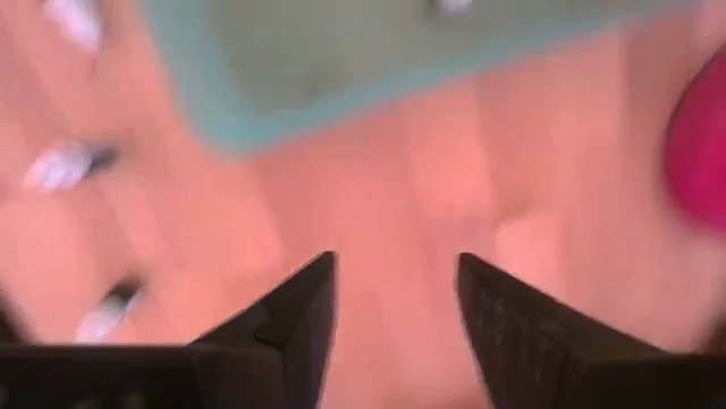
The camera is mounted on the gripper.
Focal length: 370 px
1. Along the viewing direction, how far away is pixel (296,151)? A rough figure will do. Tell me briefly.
9 inches, roughly.
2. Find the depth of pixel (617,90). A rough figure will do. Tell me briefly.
9 inches, roughly.
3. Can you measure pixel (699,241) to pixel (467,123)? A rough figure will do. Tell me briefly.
I'd say 8 inches.
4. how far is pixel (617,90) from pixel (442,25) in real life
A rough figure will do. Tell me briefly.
Just about 5 inches.
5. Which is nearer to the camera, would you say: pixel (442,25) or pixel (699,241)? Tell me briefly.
Pixel (442,25), I think.
